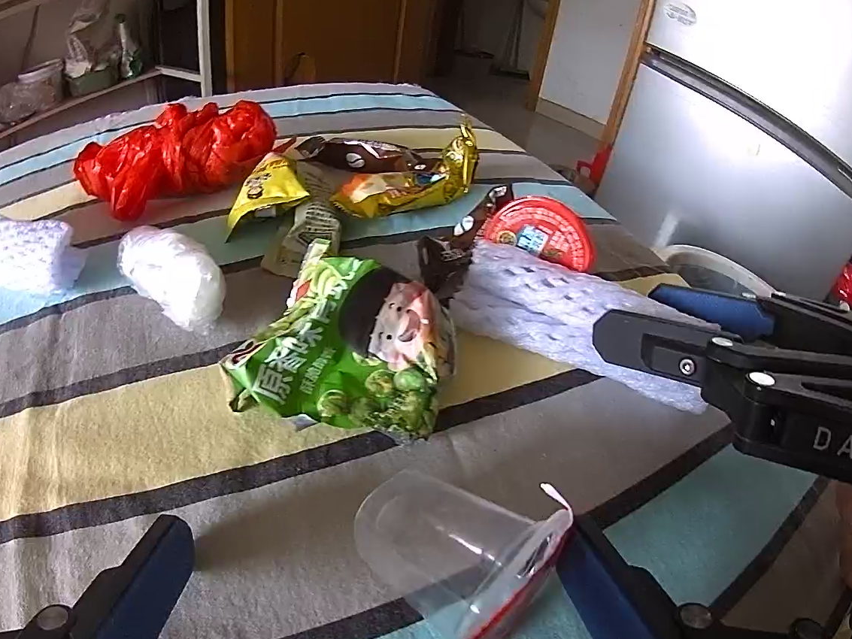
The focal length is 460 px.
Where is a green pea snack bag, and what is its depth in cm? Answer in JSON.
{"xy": [362, 352], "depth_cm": 14.1}
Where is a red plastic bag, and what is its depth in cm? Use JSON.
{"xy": [199, 151], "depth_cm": 20.4}
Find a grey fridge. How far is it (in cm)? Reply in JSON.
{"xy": [704, 165], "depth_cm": 55.7}
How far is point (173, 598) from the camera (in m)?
0.095
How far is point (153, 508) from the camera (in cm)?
12.1
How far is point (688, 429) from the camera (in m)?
0.157
